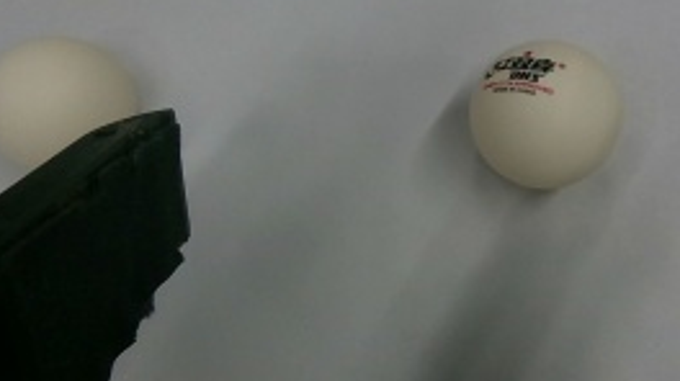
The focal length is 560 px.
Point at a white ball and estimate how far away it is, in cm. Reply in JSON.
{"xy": [544, 96], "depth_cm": 13.5}
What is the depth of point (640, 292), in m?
0.153
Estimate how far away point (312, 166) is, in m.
0.172
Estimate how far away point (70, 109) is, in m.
0.149
